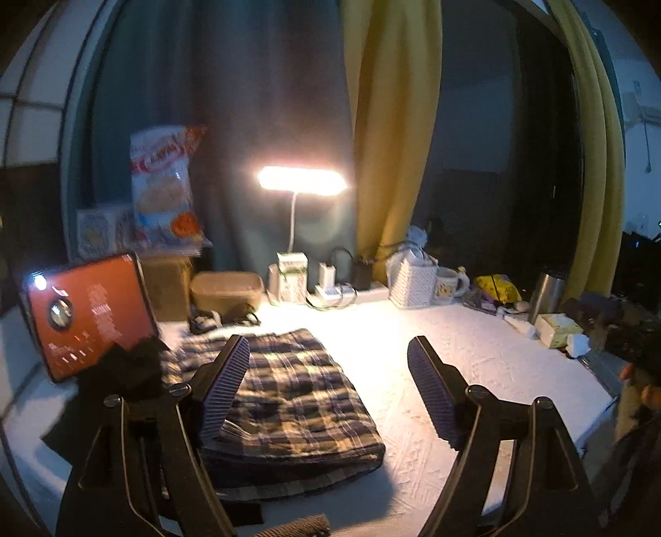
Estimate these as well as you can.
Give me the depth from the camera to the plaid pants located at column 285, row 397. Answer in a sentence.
The z-distance from the camera to the plaid pants located at column 285, row 397 is 27.2 centimeters.
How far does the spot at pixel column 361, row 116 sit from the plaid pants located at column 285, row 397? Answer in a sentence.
The Euclidean distance from the plaid pants located at column 285, row 397 to the spot at pixel column 361, row 116 measures 56.1 centimeters.
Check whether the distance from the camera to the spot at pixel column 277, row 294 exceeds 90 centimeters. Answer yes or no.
No
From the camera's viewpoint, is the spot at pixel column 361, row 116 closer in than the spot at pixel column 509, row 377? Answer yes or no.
No
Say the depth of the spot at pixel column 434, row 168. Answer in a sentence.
The photo places the spot at pixel column 434, row 168 at a depth of 73.8 centimeters.
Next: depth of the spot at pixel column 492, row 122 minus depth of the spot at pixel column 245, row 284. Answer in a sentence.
The spot at pixel column 492, row 122 is farther from the camera than the spot at pixel column 245, row 284 by 19.5 centimeters.
